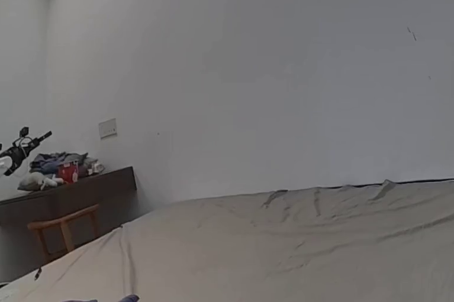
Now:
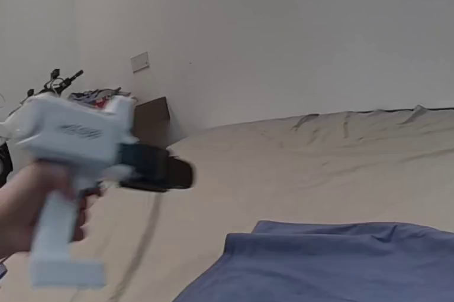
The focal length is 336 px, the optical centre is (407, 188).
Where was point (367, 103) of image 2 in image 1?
[336, 178]
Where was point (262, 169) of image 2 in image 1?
[237, 249]
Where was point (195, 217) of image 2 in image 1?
[176, 300]
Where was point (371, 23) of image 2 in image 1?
[338, 99]
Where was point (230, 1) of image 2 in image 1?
[200, 73]
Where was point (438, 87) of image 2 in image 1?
[405, 161]
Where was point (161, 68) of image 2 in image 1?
[128, 135]
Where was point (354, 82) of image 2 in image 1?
[323, 158]
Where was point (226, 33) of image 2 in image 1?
[195, 105]
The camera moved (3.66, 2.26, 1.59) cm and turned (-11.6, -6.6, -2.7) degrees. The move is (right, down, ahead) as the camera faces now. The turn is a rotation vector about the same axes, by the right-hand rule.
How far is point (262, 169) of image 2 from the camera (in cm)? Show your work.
Same point in image 1: (237, 249)
Lens distortion: too large to triangulate
Depth ≈ 85.9 cm
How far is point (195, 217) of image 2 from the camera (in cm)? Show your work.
Same point in image 1: (176, 300)
Lens distortion: too large to triangulate
Depth ≈ 61.5 cm
